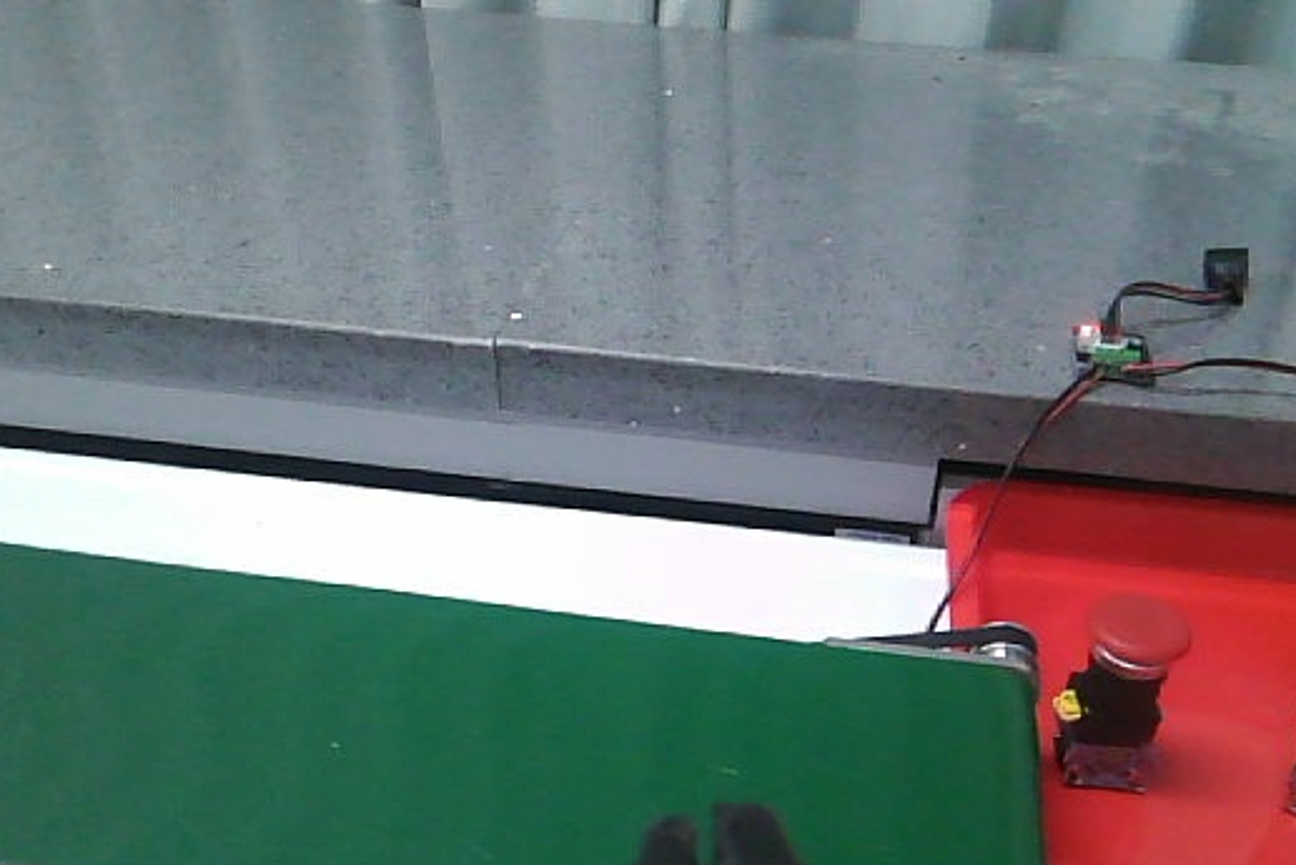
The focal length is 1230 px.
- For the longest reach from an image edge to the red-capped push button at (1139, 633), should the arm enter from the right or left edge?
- Left.
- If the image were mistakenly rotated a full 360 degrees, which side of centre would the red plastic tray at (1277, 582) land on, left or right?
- Right.
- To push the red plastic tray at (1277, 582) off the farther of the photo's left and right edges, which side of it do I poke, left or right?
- Right.
